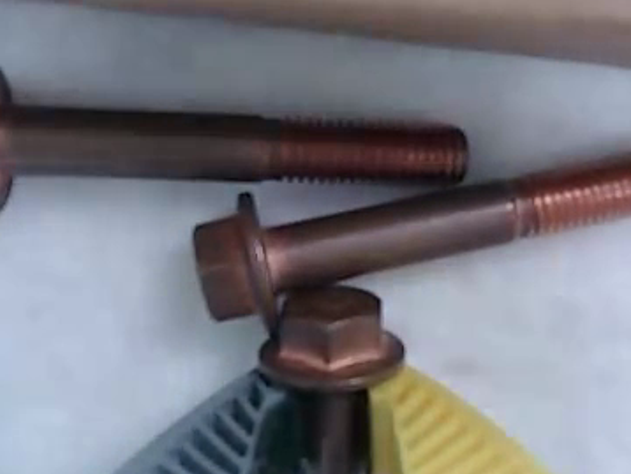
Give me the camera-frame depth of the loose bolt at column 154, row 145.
The loose bolt at column 154, row 145 sits about 12.3 centimeters away.
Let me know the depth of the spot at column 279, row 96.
About 13.0 centimeters.
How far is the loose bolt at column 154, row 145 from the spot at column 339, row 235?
Roughly 3.1 centimeters.
